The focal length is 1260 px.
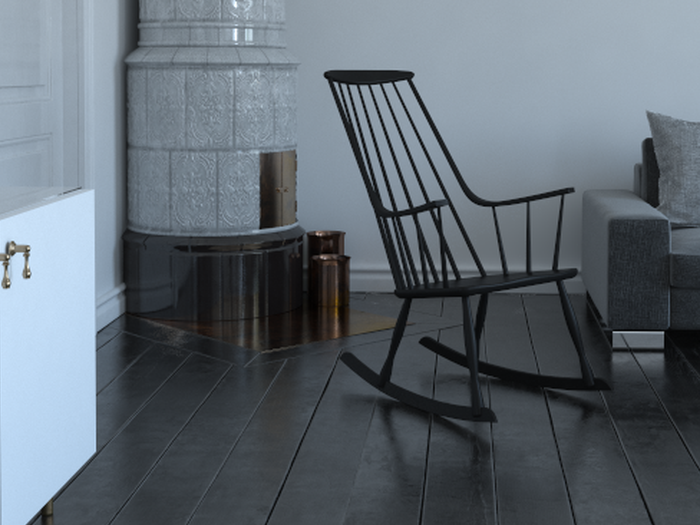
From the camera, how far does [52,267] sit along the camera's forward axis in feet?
8.80

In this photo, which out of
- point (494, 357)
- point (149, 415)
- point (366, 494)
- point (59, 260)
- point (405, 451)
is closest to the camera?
point (59, 260)

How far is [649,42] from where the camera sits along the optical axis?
5.47 m

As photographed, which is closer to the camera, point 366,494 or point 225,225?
point 366,494

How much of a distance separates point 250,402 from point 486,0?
2.41 m

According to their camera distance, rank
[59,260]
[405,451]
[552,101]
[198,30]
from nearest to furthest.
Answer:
[59,260] < [405,451] < [198,30] < [552,101]

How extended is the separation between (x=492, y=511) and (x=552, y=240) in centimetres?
283

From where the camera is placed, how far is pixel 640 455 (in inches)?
131

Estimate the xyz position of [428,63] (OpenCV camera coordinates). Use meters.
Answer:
(0.35, -0.88, 5.57)

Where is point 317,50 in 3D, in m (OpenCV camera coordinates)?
(-0.14, -0.95, 5.61)

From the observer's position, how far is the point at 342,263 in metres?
5.38

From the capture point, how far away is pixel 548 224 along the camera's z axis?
5.63 m

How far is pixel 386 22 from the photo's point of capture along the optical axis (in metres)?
5.56

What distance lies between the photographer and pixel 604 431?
3.56m

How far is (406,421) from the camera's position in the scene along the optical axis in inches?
146

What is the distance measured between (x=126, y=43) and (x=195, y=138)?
59cm

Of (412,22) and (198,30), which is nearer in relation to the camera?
(198,30)

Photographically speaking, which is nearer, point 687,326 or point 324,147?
point 687,326

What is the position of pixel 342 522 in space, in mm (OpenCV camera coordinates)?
(-13, 576, 2904)

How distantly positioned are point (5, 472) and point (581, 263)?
3.47m

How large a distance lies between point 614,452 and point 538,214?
2.38 m

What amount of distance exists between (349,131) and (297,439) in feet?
3.33

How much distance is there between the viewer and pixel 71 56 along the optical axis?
4629mm
